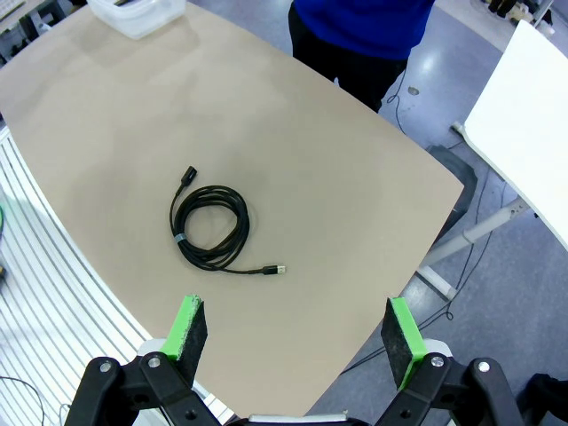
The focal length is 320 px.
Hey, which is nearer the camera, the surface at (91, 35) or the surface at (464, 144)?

the surface at (91, 35)

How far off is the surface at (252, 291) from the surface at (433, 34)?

about 2.72 m

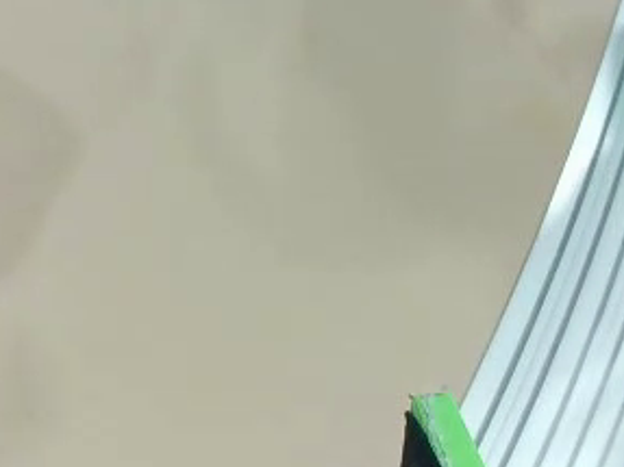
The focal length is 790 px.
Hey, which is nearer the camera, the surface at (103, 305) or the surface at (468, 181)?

the surface at (103, 305)

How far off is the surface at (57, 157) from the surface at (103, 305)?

about 0.10 m

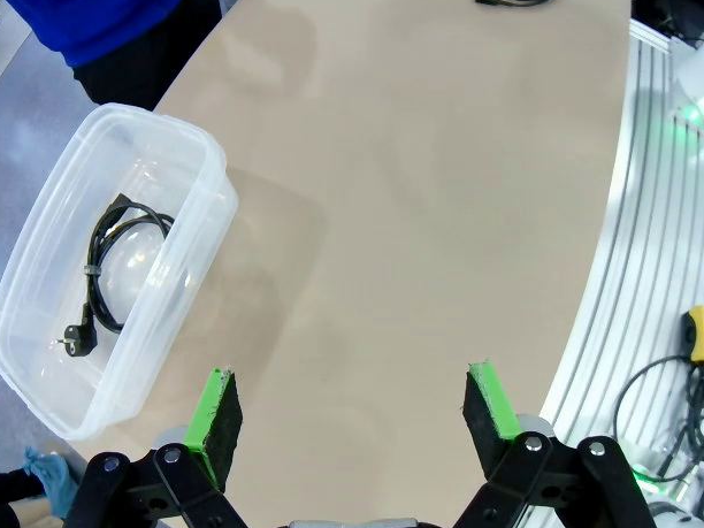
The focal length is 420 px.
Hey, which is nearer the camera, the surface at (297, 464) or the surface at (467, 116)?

the surface at (297, 464)

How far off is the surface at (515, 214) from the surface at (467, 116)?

about 0.13 m

